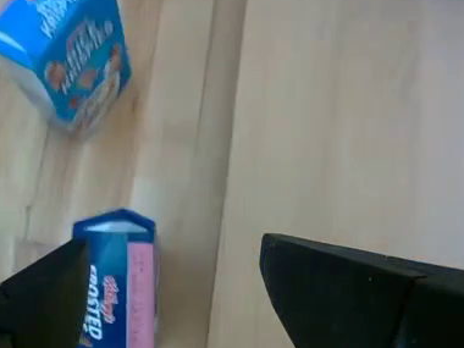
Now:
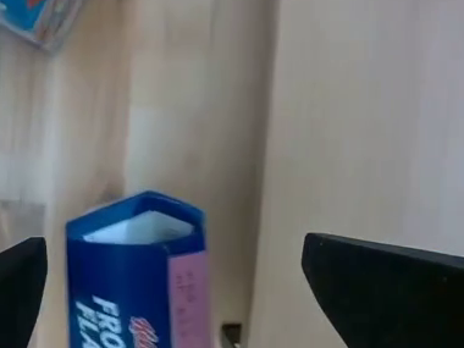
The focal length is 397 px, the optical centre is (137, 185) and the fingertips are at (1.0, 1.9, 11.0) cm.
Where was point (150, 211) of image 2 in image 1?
[124, 225]
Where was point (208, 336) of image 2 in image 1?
[151, 297]
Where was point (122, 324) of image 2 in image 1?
[98, 279]
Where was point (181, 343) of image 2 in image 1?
[132, 296]
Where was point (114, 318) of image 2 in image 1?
[94, 276]
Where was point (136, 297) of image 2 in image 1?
[109, 265]
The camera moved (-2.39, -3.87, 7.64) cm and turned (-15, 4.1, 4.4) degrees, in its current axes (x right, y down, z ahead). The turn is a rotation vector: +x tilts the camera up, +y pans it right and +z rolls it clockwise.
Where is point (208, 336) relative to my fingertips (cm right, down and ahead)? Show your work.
Same point in image 1: (151, 297)
Lens distortion: small
Corrected for the turn = (151, 297) rotated by (15, -4.1, -4.4) degrees = (127, 190)
Shift in y = 190 - 336 = -146 px
Pixels from centre = 190 - 185 = 5 px
Depth = (focal length * move down - pixels from centre * move ahead) / shift = (397 * (-3.87) - 5 * 7.64) / (-146) = (-1536.39 - 38.2) / (-146) = -1574.59 / (-146) = 10.8 cm
Right of the camera = (x - centre x) * depth / focal length = (208 - 137) * 10.8 / 397 = 1.9 cm
Down from the camera = (y - centre y) * depth / focal length = (336 - 185) * 10.8 / 397 = 4.1 cm
Offset = (right, down, depth) - fingertips = (1.9, 4.1, 10.8) - (1.0, 1.9, 11.0) = (0.9, 2.2, -0.2) cm
Between the fingers? no
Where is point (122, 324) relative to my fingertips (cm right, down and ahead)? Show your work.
Same point in image 1: (98, 279)
Lens distortion: small
Corrected for the turn = (98, 279) rotated by (15, -4.1, -4.4) degrees = (74, 178)
Shift in y = 178 - 324 = -146 px
Pixels from centre = 178 - 185 = -7 px
Depth = (focal length * move down - pixels from centre * move ahead) / shift = (397 * (-3.87) - (-7) * 7.64) / (-146) = (-1536.39 - (-53.48)) / (-146) = -1482.91 / (-146) = 10.2 cm
Right of the camera = (x - centre x) * depth / focal length = (122 - 137) * 10.2 / 397 = -0.4 cm
Down from the camera = (y - centre y) * depth / focal length = (324 - 185) * 10.2 / 397 = 3.6 cm
Offset = (right, down, depth) - fingertips = (-0.4, 3.6, 10.2) - (1.0, 1.9, 11.0) = (-1.4, 1.7, -0.8) cm
Between the fingers? maybe
